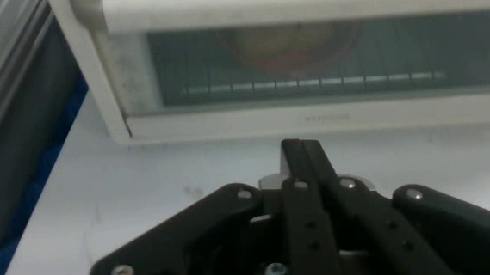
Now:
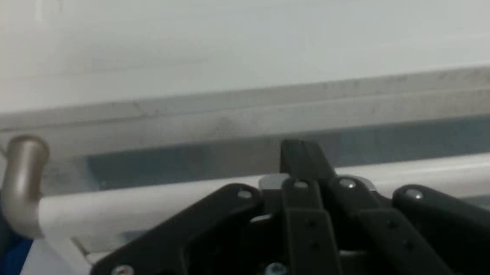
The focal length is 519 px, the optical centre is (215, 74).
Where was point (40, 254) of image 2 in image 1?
[79, 127]
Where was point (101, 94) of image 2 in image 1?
out of view
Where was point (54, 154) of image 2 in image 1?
out of view
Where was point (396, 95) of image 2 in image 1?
out of view
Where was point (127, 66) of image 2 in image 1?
out of view
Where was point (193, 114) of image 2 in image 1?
out of view
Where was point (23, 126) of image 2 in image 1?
out of view
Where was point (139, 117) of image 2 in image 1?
out of view
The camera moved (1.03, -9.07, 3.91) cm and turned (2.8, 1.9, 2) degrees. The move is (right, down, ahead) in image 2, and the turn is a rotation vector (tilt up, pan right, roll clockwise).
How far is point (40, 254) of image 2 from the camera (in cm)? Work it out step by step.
Same point in image 1: (79, 127)
Lens distortion: small
Without the rotation = (79, 127) rotated by (-2.8, -1.9, -2) degrees = (62, 158)
Disparity in y = 158 - 254 = -96 px
Pixels from centre = 158 - 74 = 84 px
Depth = (focal length × move down - pixels from centre × move ahead) / disparity = (519 × (-9.07) - 84 × 3.91) / (-96) = (-4707.33 - 328.44) / (-96) = -5035.77 / (-96) = 52.5 cm
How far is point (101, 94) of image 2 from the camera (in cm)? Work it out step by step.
Same point in image 1: out of view, so can't triangulate
Depth ≈ 27.0 cm
